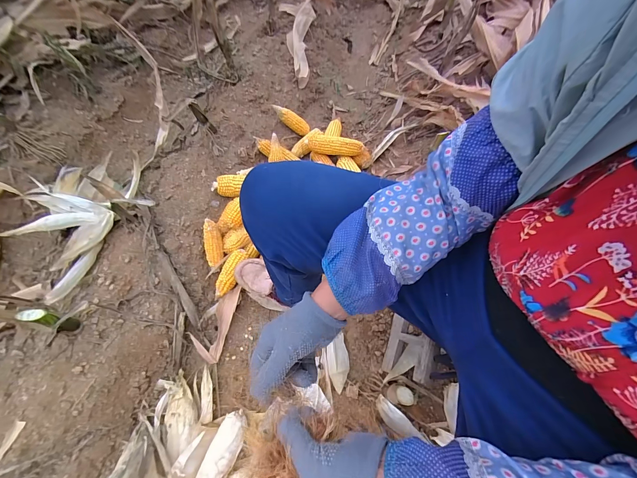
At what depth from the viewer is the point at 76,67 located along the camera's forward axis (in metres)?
0.95

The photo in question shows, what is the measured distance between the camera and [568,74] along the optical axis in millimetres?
143

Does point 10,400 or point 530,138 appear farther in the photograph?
point 10,400

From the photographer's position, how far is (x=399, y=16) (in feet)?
4.38

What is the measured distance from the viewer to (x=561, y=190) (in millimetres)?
184

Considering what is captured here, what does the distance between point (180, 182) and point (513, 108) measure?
0.83 meters

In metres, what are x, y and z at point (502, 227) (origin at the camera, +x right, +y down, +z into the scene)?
(0.153, -0.009, 0.236)

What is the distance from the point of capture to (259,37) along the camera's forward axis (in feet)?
3.96

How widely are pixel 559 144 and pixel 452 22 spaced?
46.78 inches

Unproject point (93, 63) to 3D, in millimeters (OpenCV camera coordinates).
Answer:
(-825, -644, 1042)

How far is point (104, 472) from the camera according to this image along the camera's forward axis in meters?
0.56

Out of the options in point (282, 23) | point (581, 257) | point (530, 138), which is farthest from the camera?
point (282, 23)

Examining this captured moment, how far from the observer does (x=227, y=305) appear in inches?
28.63

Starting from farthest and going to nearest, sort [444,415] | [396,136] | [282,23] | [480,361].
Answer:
[282,23]
[396,136]
[444,415]
[480,361]

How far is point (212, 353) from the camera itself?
2.226ft

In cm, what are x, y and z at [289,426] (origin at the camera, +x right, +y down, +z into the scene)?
(-2.9, 18.5, 28.1)

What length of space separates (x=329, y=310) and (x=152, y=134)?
1.08 meters

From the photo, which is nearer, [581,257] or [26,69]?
[581,257]

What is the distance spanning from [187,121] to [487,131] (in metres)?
1.14

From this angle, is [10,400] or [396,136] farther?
[396,136]

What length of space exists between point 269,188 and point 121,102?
1.07 m

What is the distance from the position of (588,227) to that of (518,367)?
0.520 feet

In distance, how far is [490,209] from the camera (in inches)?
10.11
